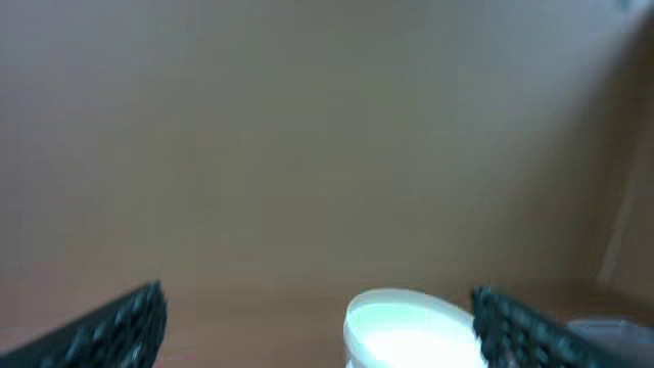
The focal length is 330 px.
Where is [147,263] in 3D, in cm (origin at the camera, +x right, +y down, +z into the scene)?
(-31.9, 13.8, 58.2)

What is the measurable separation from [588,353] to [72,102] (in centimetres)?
64.6

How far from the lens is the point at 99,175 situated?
0.535 meters

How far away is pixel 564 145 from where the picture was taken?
0.812 metres

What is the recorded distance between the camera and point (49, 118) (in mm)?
500

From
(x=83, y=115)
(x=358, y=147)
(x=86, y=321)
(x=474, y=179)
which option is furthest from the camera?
(x=474, y=179)

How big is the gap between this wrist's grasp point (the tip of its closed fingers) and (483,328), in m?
0.047

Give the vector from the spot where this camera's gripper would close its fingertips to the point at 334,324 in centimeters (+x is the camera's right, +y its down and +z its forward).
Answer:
(1.1, 19.3, 44.2)

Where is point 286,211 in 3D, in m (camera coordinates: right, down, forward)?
(-0.080, 0.050, 0.640)

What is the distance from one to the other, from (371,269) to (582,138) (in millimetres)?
632

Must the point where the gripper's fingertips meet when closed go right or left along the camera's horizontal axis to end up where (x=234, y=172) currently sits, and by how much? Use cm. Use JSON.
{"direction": "left", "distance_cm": 16.8}

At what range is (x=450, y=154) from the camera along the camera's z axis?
72.1 cm

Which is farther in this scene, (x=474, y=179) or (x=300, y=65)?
(x=474, y=179)

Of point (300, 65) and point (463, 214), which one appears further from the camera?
point (463, 214)

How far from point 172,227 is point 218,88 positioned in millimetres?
256

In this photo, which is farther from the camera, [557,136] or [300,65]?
[557,136]

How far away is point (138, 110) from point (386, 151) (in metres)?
0.453

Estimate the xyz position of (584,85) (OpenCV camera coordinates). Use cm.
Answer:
(61.7, -24.0, 79.1)

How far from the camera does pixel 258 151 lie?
0.602 metres

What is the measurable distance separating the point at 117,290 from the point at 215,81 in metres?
0.385

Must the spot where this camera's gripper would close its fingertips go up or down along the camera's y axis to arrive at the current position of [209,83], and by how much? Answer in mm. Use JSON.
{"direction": "up", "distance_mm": 205}

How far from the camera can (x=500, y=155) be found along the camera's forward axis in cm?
76.1

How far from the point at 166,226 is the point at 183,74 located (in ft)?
0.859

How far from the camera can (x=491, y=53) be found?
699 mm

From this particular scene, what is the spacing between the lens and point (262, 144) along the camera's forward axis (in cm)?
60.2

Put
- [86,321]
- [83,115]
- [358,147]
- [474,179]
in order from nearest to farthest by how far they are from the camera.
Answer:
[86,321]
[83,115]
[358,147]
[474,179]

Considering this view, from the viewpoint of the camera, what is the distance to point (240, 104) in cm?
57.7
